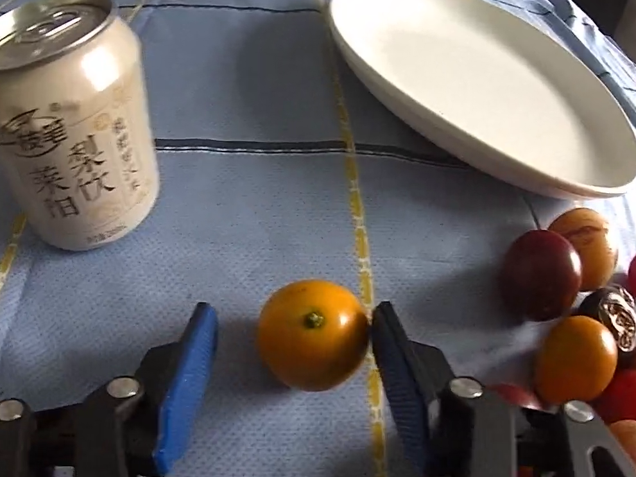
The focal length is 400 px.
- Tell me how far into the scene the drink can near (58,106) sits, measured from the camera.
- The distance between the lens and the drink can near (58,106) is 0.095 m.
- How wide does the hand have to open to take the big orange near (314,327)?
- Edge to edge, the big orange near (314,327) spans 0.034 m.
